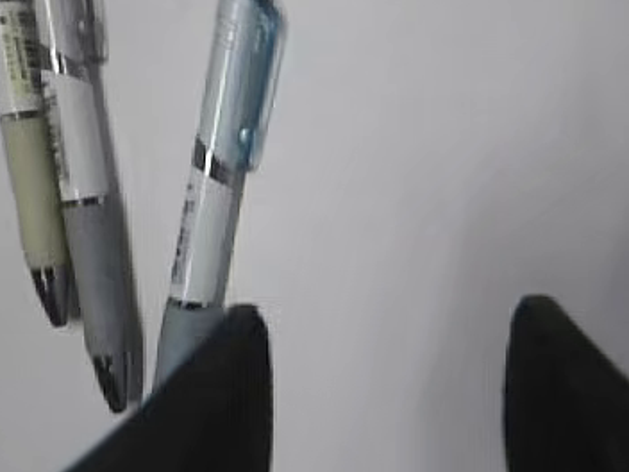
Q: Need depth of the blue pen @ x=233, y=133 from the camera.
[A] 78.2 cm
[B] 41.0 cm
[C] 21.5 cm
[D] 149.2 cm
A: [C] 21.5 cm
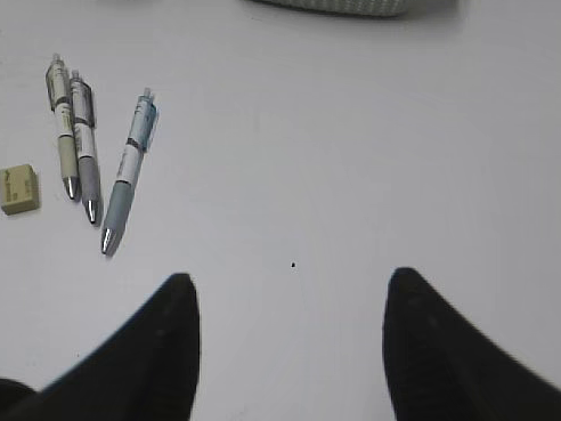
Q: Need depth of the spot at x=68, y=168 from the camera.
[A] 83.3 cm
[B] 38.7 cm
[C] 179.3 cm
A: [B] 38.7 cm
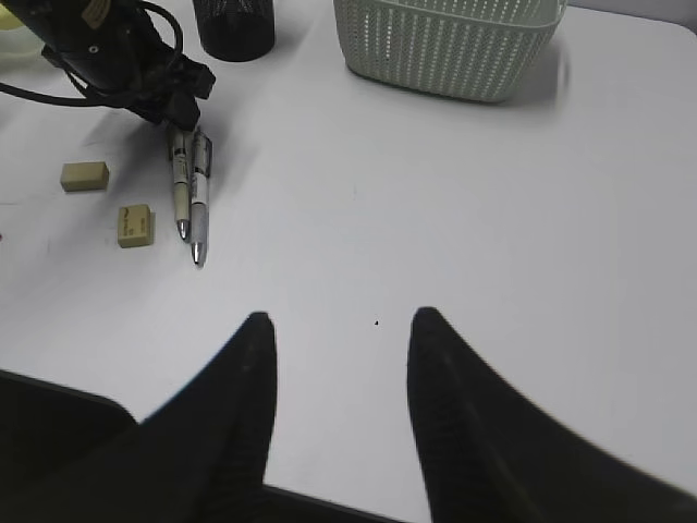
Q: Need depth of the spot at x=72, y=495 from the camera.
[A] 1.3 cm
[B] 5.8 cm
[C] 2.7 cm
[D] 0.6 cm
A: [B] 5.8 cm
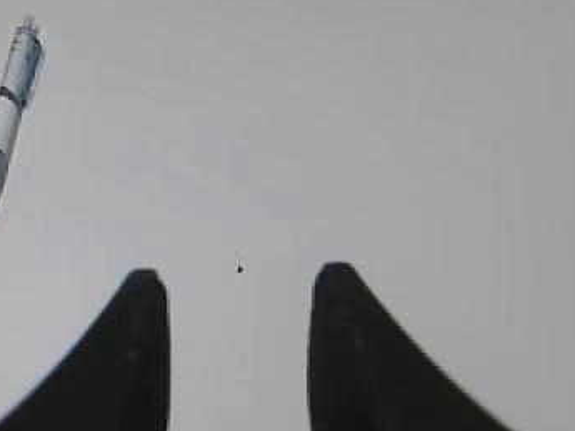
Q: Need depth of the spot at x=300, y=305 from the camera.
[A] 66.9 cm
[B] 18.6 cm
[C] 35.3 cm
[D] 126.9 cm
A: [C] 35.3 cm
